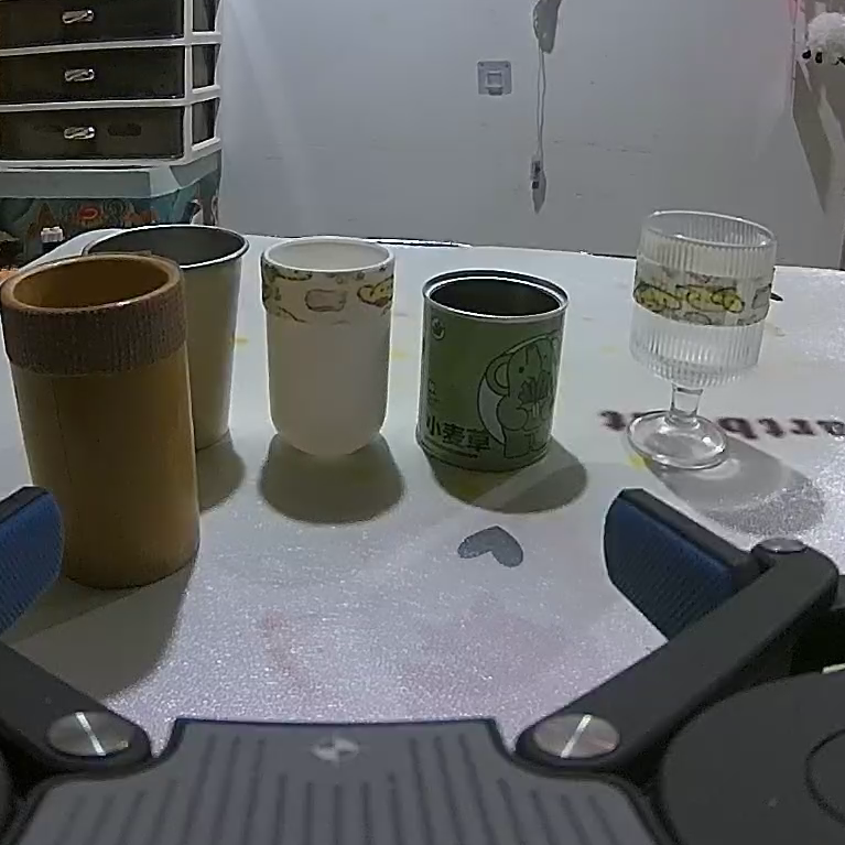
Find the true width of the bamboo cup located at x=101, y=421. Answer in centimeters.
The bamboo cup located at x=101, y=421: about 6.6 cm.
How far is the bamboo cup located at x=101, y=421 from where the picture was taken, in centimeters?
That's 28.3 cm.
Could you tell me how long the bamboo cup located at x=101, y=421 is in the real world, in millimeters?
Somewhere around 134 mm.
